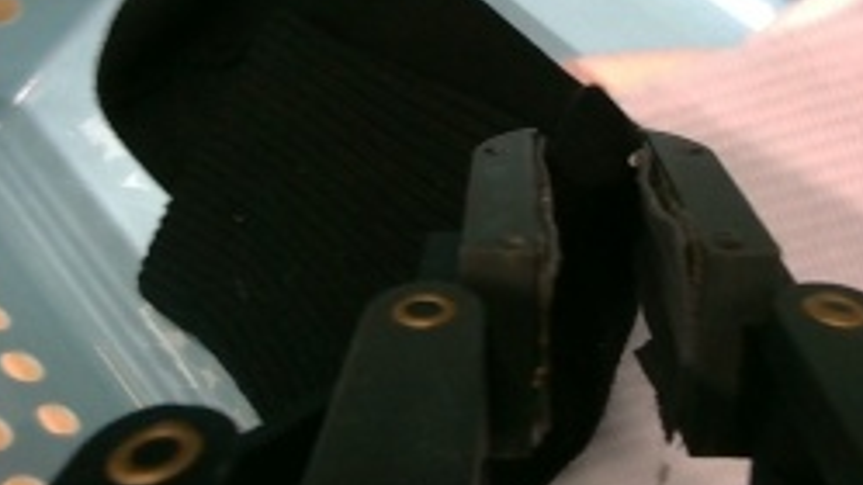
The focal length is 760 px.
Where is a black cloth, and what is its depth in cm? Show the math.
Position in the image: (317, 74)
Edge pixels: (234, 373), (509, 30)
Size in pixels = √((509 - 234)² + (373 - 30)²) = 440 px
Real size ≈ 8.7 cm
Depth = focal length · real size / size in pixels = 760 · 8.7 / 440 = 15.0 cm
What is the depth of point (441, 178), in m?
0.14
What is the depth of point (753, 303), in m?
0.07
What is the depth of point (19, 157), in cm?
19.4
